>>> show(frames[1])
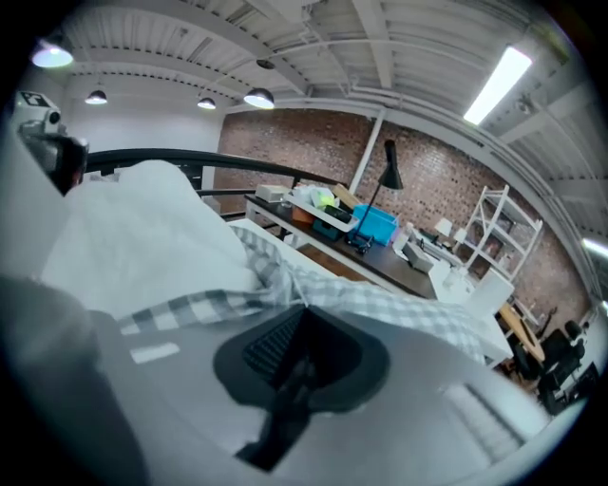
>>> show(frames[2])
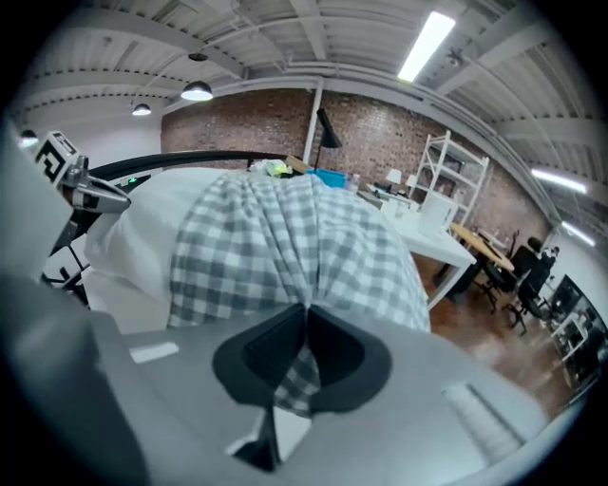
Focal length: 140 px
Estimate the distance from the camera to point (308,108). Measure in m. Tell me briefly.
2.22 m or so.

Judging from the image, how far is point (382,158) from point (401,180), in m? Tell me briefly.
~0.57 m

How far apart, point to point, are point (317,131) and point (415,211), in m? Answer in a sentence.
It comes to 2.33 m.

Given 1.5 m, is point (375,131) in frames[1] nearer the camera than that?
nope

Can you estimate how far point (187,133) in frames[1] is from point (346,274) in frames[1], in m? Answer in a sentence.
They're about 6.43 m apart.

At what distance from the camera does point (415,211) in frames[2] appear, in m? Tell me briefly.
About 1.06 m from the camera.

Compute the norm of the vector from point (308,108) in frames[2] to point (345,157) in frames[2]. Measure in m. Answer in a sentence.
They're about 1.21 m apart.

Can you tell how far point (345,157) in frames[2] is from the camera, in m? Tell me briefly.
Looks like 2.46 m.

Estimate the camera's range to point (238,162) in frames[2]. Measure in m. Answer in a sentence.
I'd estimate 3.10 m.

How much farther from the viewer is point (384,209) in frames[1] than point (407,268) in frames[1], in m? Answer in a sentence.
Depth difference is 1.75 m.

